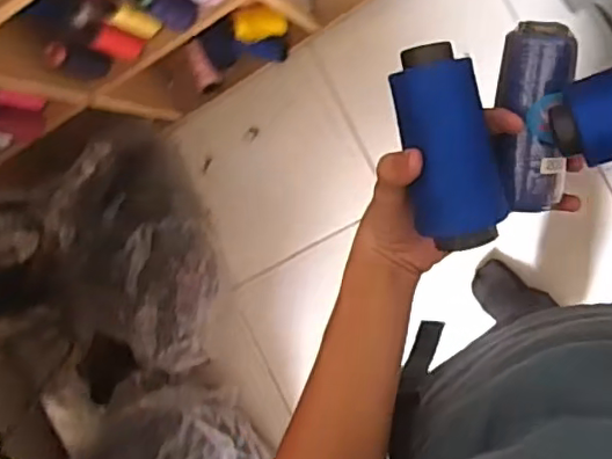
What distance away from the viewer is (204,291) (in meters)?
1.390

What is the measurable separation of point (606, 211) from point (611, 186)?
0.050 metres

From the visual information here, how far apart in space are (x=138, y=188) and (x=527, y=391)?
1.089 metres

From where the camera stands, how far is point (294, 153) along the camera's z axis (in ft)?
4.884

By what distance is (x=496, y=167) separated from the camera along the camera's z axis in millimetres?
381

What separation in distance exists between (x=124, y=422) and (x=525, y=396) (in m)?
1.007

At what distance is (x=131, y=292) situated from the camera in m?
1.349

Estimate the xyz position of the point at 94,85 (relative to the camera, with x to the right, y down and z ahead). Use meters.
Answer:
(-0.337, -0.243, 1.172)

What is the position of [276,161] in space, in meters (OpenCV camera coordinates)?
(-0.055, -0.152, 1.494)

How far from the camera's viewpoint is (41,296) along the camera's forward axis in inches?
60.32

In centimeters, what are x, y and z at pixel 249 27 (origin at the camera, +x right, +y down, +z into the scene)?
(-10.2, -39.7, 132.2)

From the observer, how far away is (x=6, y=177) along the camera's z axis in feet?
4.295

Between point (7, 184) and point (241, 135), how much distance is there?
17.25 inches

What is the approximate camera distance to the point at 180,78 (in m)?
1.403

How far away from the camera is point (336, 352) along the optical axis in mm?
434

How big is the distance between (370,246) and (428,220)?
0.061 m

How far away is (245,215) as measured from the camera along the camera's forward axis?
152.6 cm

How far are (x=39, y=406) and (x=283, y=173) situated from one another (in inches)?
26.31
